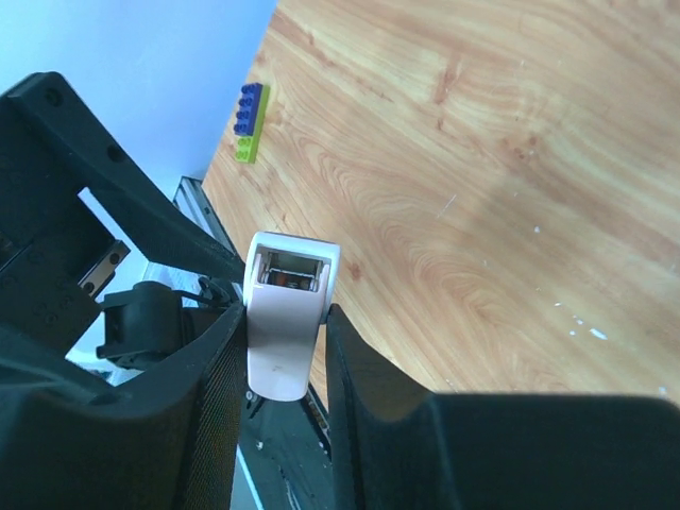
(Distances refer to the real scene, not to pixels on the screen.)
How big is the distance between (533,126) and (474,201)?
0.06 meters

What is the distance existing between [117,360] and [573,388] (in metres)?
0.38

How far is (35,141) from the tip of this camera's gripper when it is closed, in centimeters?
13.7

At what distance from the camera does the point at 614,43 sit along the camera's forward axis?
274 millimetres

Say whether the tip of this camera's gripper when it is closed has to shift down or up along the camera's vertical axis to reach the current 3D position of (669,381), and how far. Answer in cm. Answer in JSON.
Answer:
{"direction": "down", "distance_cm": 4.4}

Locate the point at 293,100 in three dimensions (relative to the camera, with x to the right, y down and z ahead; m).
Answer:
(-0.053, -0.176, 0.516)

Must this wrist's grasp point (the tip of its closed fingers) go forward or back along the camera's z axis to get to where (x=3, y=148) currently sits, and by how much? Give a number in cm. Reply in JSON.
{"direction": "forward", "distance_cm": 2.7}

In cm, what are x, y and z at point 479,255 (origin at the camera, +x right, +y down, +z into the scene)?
(9.5, 0.0, 32.2)

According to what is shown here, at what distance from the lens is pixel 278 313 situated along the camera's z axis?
0.13 m

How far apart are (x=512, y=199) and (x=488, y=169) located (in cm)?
3.0

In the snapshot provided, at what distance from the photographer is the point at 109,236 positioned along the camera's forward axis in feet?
0.75

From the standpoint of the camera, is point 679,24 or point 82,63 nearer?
point 679,24

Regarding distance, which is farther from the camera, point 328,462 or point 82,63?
point 82,63

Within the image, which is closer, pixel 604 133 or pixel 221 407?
pixel 221 407

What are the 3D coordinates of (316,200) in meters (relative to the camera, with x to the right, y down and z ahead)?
(-0.025, -0.056, 0.464)

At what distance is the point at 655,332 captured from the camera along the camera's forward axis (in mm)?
244

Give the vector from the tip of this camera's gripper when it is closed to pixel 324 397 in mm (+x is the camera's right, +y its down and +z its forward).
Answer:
(2, 113, 275)

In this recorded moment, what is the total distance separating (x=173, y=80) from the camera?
2.036ft

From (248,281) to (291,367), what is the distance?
0.105 feet

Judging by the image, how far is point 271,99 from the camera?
55.4cm

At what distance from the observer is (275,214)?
0.52 metres

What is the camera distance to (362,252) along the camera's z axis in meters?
0.41

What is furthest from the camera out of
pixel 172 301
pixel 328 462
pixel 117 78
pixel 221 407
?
pixel 117 78

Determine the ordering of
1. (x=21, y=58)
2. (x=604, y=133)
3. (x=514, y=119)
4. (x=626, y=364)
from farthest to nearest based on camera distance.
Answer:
(x=21, y=58), (x=514, y=119), (x=604, y=133), (x=626, y=364)

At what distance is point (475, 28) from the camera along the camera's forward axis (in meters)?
0.35

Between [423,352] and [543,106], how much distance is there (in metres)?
0.19

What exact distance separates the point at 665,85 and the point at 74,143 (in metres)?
0.29
